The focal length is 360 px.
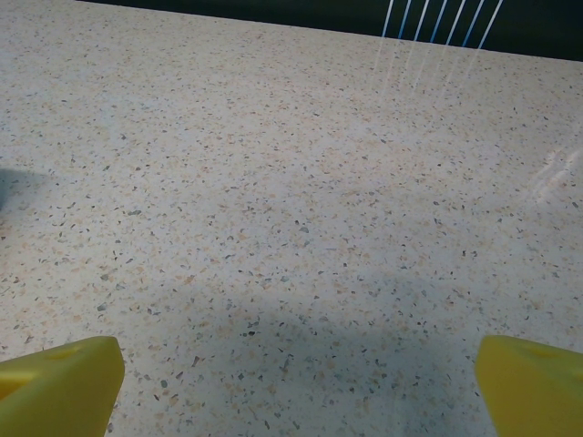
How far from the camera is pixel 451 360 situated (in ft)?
0.552

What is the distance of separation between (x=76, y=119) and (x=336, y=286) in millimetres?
228

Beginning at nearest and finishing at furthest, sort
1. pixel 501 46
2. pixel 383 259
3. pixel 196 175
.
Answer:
pixel 383 259 → pixel 196 175 → pixel 501 46

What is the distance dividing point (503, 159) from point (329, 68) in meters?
0.172

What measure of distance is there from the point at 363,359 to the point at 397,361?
16mm

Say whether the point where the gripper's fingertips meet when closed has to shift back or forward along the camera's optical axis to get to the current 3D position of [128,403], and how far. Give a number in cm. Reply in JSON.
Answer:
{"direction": "forward", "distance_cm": 5.5}

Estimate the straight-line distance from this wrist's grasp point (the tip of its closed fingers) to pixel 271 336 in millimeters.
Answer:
81

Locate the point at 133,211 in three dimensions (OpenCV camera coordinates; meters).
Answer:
(-0.095, -0.006, 0.212)

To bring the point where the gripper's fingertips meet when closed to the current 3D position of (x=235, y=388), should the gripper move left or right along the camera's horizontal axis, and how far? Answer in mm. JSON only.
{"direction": "left", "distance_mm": 26}

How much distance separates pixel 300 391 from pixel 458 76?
32.5 cm

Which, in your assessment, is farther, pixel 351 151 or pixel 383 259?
pixel 351 151

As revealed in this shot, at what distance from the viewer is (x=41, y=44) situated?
330 mm

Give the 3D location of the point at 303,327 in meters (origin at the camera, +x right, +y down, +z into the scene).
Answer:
(0.005, 0.051, 0.174)

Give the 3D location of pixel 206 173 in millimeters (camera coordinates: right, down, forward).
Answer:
(-57, -32, 237)

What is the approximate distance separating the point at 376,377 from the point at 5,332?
0.565 feet

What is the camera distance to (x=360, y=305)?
184 millimetres

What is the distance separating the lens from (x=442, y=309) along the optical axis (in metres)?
0.185

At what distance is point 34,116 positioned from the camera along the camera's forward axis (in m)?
0.262

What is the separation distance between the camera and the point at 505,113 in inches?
12.10

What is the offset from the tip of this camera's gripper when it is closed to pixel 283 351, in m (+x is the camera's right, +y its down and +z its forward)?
(-0.006, 0.026, 0.073)

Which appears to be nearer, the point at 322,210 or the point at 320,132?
the point at 322,210

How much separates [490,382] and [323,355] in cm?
8.8

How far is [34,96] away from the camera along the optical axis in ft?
0.913

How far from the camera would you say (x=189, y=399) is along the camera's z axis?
0.151 meters

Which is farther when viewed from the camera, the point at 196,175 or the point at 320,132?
the point at 320,132

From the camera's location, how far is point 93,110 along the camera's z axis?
0.272m

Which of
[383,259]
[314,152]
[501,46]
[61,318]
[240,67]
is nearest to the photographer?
[61,318]
